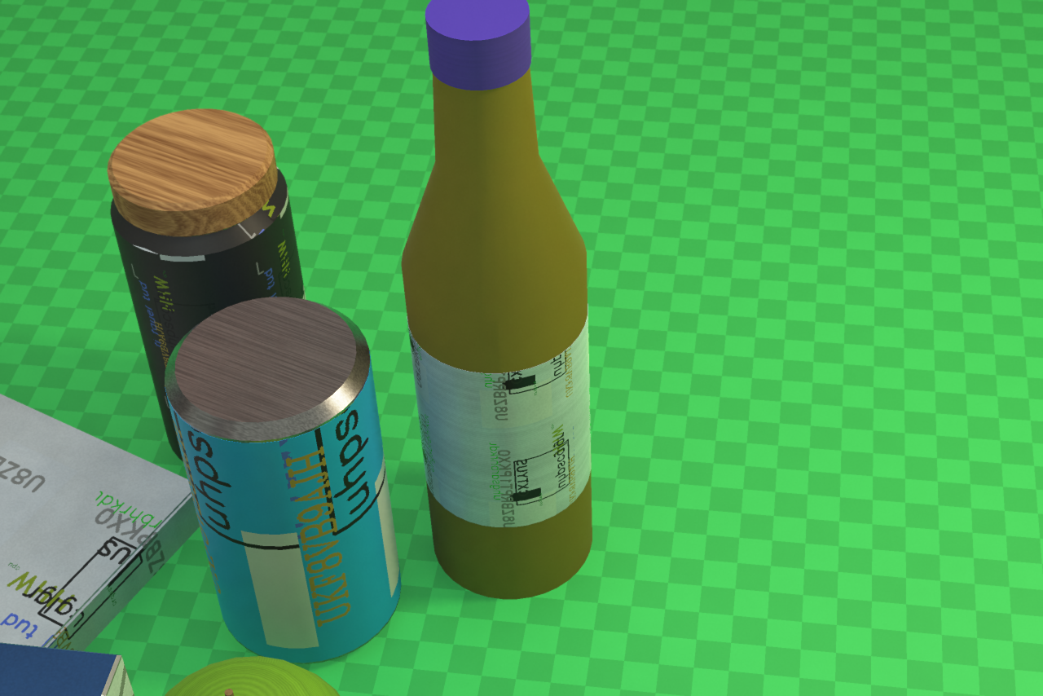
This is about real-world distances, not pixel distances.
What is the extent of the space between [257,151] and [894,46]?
40.0 cm

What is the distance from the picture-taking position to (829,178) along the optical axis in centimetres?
81.6

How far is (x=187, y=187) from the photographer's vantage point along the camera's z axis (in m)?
0.605

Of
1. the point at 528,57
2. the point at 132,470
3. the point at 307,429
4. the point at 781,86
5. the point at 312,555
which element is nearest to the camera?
the point at 528,57

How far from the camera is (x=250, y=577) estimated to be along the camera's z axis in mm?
594

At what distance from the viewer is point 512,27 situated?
1.647 ft

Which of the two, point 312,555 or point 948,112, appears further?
point 948,112

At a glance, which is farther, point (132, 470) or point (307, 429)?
point (132, 470)

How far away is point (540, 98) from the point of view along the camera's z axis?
871 millimetres

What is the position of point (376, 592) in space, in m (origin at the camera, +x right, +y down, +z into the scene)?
(-0.051, 0.085, 0.618)

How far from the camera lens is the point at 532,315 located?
553mm

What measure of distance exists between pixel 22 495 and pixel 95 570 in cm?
5.1

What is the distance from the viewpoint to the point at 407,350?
0.744 m

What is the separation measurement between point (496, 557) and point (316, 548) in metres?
0.075

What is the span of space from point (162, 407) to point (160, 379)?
19 millimetres

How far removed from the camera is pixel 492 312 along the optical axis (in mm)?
550

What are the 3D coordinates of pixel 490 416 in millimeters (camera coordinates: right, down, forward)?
(-10, 22, 580)
